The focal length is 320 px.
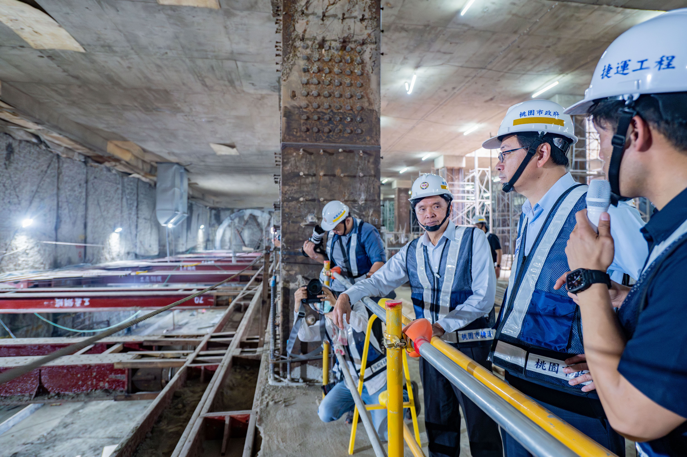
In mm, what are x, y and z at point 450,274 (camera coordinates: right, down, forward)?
(758, 324, 2260)

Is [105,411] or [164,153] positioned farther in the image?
[164,153]

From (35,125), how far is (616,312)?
14110 mm

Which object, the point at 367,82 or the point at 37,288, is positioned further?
the point at 37,288

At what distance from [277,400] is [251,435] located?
0.60 metres

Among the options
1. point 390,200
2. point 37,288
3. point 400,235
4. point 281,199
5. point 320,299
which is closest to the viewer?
point 320,299

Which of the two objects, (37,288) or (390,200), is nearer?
(37,288)

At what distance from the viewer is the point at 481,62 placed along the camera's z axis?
307 inches

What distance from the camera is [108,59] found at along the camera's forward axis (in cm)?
728

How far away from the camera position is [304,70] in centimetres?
411

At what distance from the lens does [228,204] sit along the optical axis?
33312 mm

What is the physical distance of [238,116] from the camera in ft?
34.7

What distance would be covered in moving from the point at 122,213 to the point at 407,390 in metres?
18.3

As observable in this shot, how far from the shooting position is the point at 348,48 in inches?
165

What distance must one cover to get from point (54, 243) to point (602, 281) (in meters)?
15.9

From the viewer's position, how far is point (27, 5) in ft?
18.1

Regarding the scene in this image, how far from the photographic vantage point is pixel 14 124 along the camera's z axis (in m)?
9.67

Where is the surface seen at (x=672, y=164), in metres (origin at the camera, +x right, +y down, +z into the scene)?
(0.79, -0.15, 0.77)

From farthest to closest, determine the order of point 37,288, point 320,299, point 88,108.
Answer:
1. point 88,108
2. point 37,288
3. point 320,299

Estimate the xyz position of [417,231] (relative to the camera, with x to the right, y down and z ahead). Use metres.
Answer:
(5.64, 0.23, 24.42)

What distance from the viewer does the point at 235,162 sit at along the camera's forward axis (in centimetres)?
1650

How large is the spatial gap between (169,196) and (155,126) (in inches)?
246

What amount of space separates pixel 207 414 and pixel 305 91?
389cm
